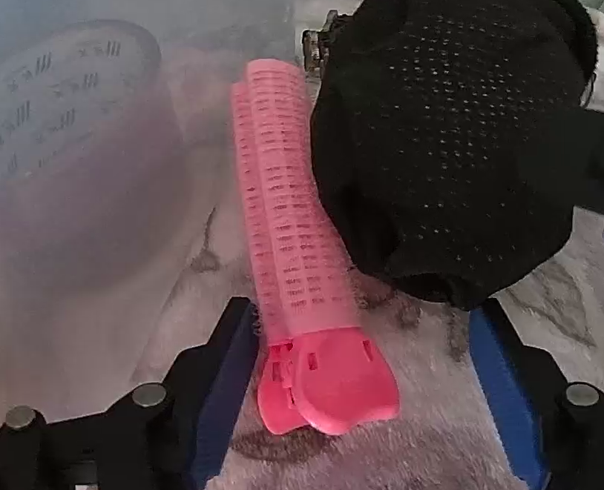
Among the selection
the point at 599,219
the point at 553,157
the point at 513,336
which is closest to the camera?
the point at 553,157

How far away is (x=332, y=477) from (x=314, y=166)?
8.2 cm

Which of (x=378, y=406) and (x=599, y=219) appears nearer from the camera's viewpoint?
(x=378, y=406)

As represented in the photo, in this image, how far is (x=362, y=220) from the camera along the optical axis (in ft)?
0.351

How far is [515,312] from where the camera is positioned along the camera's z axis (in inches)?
5.25

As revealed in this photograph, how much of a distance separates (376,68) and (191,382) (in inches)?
3.20

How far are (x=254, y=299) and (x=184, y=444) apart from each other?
0.069 metres

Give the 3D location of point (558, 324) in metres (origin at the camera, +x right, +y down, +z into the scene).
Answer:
(0.081, 0.028, 0.129)

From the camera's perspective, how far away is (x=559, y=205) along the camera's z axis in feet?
0.333

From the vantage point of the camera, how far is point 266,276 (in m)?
0.116

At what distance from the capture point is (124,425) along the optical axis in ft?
0.244

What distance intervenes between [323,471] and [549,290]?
92 millimetres

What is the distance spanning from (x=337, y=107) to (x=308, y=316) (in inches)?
1.96

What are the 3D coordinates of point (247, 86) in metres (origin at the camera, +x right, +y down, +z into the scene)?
(-0.017, -0.046, 0.129)

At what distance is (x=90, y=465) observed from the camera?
0.233ft

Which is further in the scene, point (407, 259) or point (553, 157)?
point (407, 259)

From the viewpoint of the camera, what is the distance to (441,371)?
0.412 ft

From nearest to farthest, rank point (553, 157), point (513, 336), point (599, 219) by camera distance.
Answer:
1. point (553, 157)
2. point (513, 336)
3. point (599, 219)

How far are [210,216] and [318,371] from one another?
0.078 m

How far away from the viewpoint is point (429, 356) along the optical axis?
0.421ft

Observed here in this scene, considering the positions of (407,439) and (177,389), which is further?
(407,439)

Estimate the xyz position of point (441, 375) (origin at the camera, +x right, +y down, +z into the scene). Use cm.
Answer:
(3.9, 3.9, 12.5)

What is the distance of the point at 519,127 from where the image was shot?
96mm
